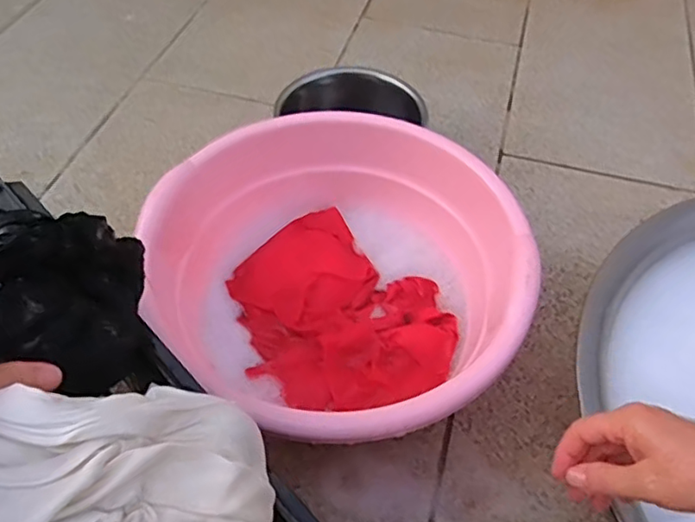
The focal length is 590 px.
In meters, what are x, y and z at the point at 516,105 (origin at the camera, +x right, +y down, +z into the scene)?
(0.283, -0.259, 0.984)

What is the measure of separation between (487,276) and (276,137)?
11.24 inches

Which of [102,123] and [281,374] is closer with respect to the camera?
[281,374]

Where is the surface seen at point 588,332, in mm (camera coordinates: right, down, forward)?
(210, 62, 514)

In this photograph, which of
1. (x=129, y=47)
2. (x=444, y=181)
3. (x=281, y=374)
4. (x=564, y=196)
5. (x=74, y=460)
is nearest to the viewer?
(x=74, y=460)

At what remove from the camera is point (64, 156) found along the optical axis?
35.15 inches

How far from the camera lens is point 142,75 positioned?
1.02 metres

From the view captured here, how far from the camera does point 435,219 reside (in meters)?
0.71

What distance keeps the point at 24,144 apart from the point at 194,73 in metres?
0.30

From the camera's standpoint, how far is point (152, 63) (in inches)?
40.90

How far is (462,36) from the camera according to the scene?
3.717ft

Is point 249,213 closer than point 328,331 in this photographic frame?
No

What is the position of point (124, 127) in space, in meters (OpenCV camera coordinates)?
(-0.348, -0.208, 0.920)

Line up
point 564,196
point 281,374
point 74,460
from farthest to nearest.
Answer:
1. point 564,196
2. point 281,374
3. point 74,460

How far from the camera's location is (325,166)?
2.299ft

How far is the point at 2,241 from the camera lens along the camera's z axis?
1.093 ft

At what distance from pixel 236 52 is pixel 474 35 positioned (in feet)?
1.49

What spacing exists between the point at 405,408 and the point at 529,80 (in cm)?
74.4

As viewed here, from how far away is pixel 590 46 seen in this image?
1109 mm

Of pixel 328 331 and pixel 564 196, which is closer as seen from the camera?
pixel 328 331

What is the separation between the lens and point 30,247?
342mm

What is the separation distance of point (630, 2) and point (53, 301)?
1292 mm

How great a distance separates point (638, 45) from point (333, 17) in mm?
586
